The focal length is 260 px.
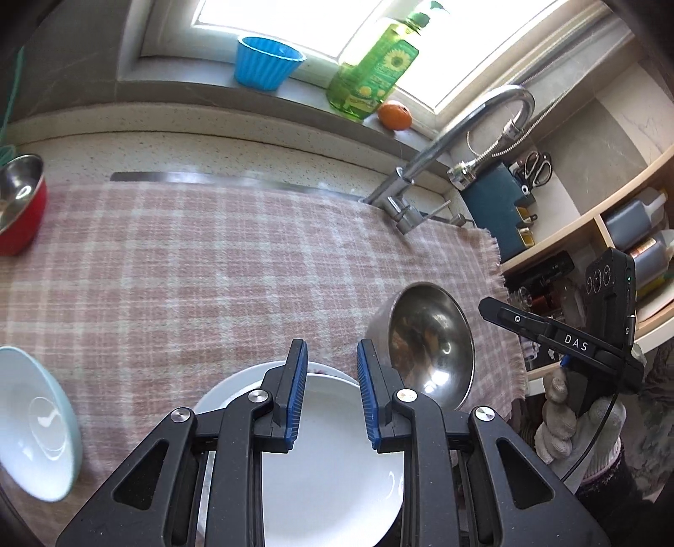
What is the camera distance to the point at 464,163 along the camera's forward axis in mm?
432

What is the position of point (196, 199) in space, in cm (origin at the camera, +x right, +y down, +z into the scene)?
(-15.0, -8.9, 24.8)

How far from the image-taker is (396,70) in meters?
0.313

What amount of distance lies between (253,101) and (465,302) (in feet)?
1.637

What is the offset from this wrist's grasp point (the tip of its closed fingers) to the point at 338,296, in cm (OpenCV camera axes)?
(0.7, -1.6, 15.9)

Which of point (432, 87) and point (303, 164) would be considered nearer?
point (303, 164)

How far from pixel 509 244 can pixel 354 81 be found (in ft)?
1.698

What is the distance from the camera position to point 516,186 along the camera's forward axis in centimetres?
51.3

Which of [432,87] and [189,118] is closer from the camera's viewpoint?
[189,118]

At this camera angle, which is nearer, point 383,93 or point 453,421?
point 453,421

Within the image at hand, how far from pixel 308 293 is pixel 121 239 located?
0.665 feet

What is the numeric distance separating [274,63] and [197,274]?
306 mm

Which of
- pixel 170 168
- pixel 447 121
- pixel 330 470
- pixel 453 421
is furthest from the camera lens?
pixel 447 121

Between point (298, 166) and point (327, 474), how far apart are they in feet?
1.396

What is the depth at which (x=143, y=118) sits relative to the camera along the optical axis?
249mm

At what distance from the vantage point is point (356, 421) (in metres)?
0.202

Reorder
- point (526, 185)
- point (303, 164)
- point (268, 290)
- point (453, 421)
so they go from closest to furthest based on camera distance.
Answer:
point (453, 421) < point (268, 290) < point (303, 164) < point (526, 185)

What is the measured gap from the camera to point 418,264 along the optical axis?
1.313ft

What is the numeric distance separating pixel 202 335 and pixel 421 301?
0.720ft

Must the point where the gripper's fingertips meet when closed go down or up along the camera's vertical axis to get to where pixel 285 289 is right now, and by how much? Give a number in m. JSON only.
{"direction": "up", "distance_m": 0.025}

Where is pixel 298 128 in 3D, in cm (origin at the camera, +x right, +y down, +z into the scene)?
(-5.7, -25.1, 37.5)

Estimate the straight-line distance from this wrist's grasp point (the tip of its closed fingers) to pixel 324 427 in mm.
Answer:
112

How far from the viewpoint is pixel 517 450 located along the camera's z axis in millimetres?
45

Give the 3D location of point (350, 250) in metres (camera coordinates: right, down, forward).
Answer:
(0.023, -0.038, 0.331)

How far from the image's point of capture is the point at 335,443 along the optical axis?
195 millimetres

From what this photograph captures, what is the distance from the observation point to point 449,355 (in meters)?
0.270

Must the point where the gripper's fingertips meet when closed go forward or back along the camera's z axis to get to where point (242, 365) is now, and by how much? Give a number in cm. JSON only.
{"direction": "forward", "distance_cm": 7.7}
